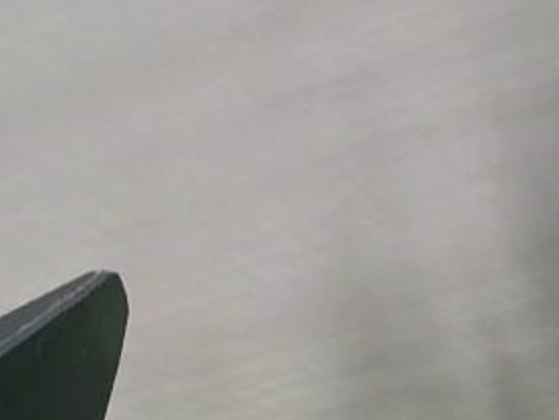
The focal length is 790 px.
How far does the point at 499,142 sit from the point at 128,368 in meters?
0.170

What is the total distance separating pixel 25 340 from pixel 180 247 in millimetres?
218

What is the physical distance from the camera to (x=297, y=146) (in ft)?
1.062

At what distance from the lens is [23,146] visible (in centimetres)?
37.9

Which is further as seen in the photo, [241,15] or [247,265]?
[241,15]

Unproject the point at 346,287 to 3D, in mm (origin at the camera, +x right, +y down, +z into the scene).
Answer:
(25, 29, 297)

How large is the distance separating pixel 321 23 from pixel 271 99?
4.0 cm

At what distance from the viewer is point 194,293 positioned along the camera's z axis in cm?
32.1

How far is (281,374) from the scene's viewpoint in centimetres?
29.6

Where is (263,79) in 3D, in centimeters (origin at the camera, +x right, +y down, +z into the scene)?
(-0.6, -5.6, 34.0)

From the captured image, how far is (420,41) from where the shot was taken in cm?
31.8

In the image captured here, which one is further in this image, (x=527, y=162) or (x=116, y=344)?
(x=527, y=162)

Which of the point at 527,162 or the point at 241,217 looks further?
the point at 241,217

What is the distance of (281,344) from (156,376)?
53mm

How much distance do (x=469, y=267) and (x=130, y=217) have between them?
0.482 feet

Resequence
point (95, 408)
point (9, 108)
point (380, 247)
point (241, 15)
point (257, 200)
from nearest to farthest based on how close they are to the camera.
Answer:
point (95, 408)
point (380, 247)
point (257, 200)
point (241, 15)
point (9, 108)

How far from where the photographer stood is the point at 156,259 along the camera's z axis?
332mm

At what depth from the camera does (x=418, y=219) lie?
0.294 m

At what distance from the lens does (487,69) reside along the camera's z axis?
0.992 feet

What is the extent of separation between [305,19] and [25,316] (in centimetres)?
24.6

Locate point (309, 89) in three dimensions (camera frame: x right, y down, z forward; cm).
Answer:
(1.3, -5.0, 33.0)

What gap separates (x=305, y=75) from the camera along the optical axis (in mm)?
333

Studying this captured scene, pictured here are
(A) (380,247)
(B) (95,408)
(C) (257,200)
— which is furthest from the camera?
(C) (257,200)
